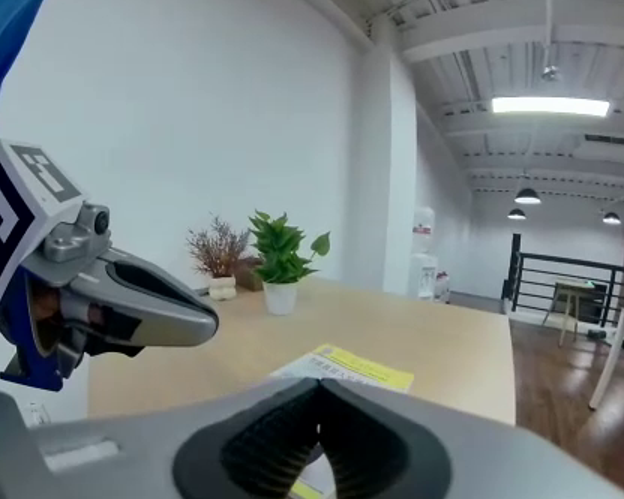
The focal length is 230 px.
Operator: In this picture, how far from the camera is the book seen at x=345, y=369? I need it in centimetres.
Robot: 34.7 centimetres
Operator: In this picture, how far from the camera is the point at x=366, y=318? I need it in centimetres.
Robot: 63.0 centimetres
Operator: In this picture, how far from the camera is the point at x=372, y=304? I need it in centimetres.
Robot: 76.7 centimetres
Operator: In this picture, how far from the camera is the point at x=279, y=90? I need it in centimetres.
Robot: 107.4 centimetres
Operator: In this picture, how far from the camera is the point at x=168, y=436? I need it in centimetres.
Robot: 4.2 centimetres
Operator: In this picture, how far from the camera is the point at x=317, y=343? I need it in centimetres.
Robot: 47.1 centimetres
